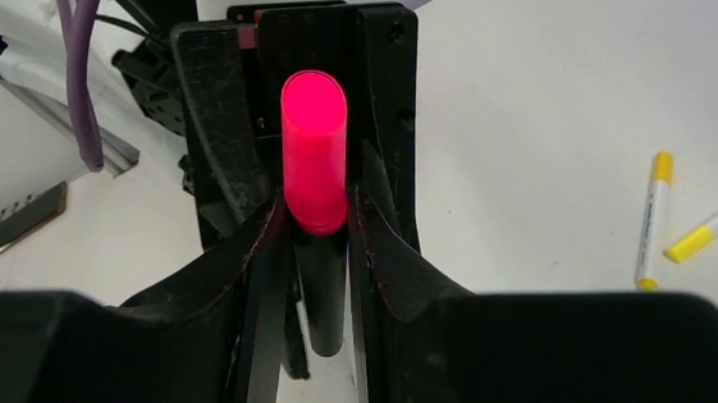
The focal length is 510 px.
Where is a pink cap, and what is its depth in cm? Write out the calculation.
Pixel: (314, 100)
Edge pixels: (283, 152), (346, 152)
Apparent size = 346 − 283 = 63 px
Actual size ≈ 1.5 cm
Distance from the camera = focal length × actual size ÷ apparent size = 510 × 1.5 ÷ 63 = 12.1 cm
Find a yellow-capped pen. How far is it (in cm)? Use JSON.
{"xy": [655, 221], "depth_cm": 38.0}
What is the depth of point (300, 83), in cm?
11.9
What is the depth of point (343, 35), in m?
0.196
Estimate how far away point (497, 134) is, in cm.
50.8
